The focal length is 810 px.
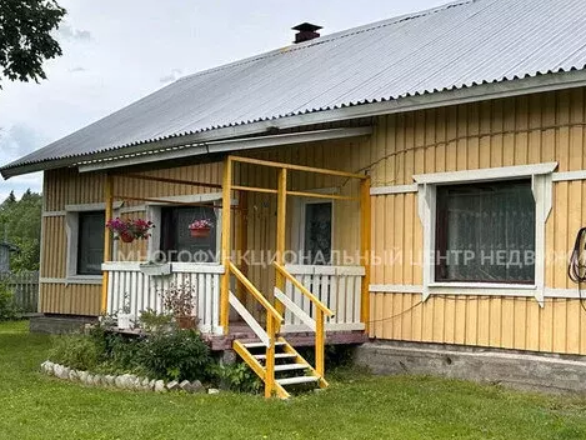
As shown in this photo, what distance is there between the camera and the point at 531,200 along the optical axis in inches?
345

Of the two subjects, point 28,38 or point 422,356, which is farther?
point 28,38

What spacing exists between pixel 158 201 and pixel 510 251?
6.20 meters

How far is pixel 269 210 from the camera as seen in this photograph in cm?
1215

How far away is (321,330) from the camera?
923 centimetres

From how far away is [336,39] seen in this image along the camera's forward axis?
51.8 feet

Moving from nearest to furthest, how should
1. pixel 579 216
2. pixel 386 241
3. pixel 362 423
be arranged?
pixel 362 423 < pixel 579 216 < pixel 386 241

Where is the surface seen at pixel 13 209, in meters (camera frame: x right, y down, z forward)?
(-21.42, -0.71, 66.11)

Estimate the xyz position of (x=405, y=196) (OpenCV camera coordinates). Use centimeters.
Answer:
(140, -28, 991)

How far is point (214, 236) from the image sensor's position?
12.6 m

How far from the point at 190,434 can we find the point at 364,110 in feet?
15.0

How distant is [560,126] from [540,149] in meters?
0.32

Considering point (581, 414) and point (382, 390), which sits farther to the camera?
point (382, 390)

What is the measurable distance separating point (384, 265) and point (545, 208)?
2433 mm

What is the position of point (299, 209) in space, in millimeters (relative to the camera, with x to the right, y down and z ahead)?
(114, -143, 11677)

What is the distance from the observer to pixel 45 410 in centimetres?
780

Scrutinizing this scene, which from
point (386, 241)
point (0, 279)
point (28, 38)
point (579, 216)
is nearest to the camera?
point (579, 216)

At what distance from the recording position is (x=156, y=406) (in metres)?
7.93

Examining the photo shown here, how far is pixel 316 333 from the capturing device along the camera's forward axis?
367 inches

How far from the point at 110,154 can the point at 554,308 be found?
712 centimetres

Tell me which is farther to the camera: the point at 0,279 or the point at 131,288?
the point at 0,279

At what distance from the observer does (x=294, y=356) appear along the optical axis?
9.24 meters

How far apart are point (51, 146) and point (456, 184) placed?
10170mm
